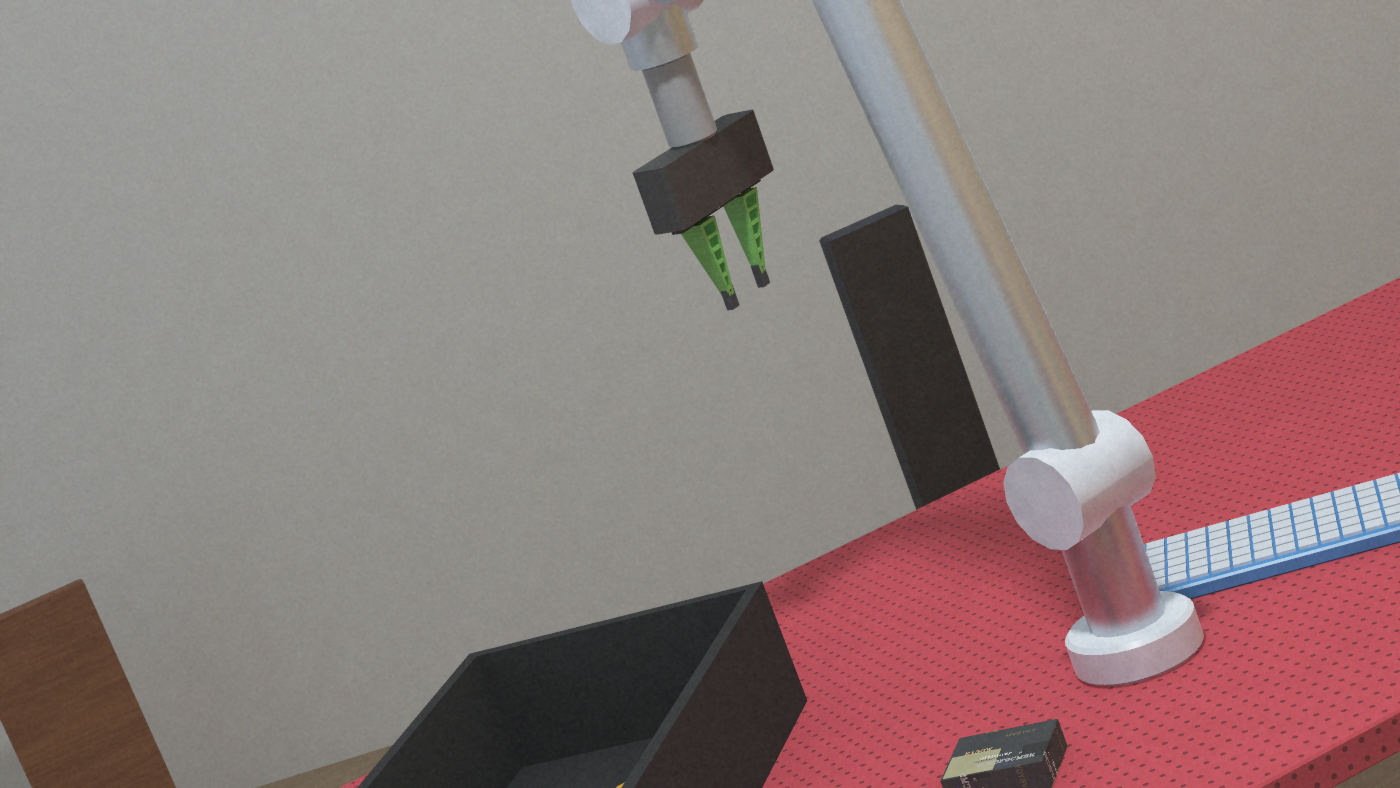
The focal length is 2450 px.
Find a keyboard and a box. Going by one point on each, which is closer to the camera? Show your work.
Keyboard: pixel (1279, 539), depth: about 211.3 cm
Box: pixel (1008, 758), depth: about 186.6 cm
Comparison: 186.6 < 211.3
Answer: box
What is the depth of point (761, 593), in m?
2.163
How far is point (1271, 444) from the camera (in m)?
2.402
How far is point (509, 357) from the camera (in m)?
4.412
